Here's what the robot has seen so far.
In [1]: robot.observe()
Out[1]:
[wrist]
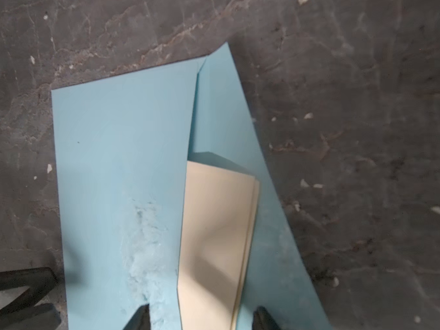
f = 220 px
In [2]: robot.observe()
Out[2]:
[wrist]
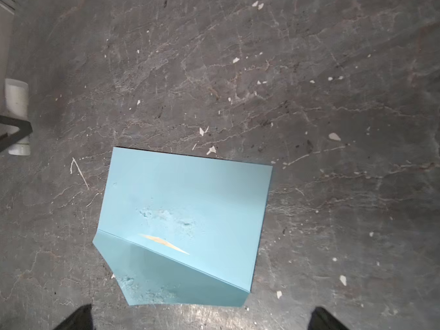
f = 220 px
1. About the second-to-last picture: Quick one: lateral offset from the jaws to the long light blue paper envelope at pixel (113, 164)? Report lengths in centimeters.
left 5.2
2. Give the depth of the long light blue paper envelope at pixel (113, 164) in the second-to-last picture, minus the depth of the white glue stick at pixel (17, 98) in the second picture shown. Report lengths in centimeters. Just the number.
-18.2
